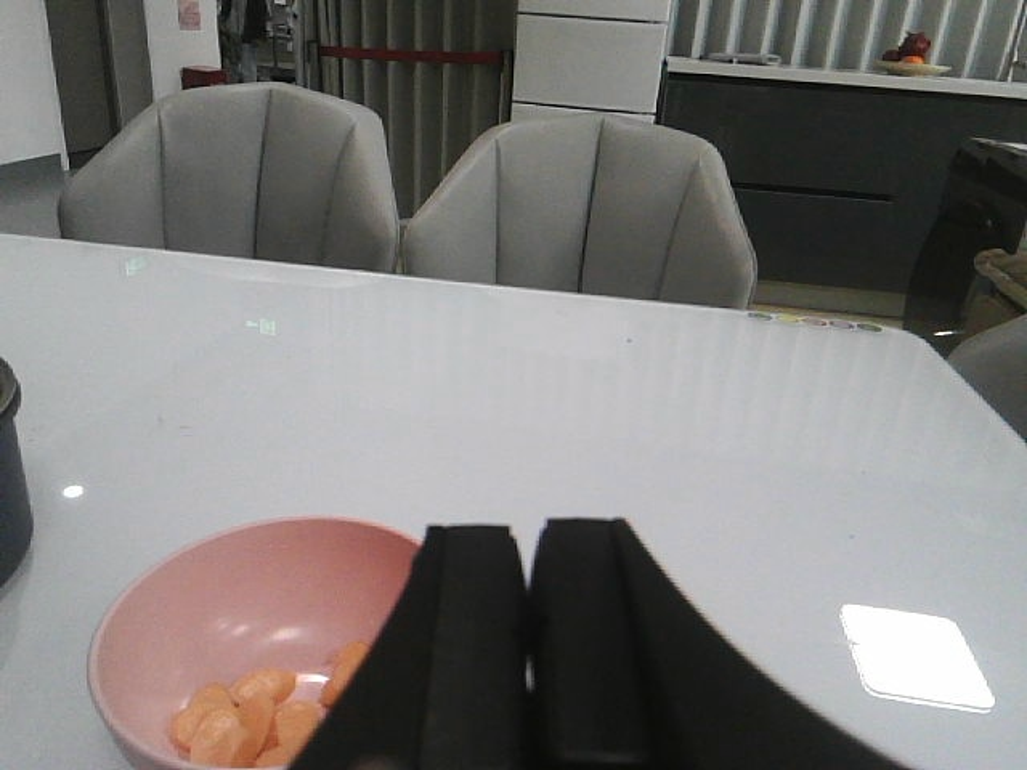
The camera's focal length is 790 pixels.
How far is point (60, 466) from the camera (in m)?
0.49
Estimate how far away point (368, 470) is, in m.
0.51
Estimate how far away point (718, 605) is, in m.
0.41
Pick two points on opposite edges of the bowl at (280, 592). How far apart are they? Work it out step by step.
Physical size ≈ 13.8 cm
Edges: (98, 711), (403, 534)
Size in the image = √((403 - 98)² + (711 - 534)²) = 353 px
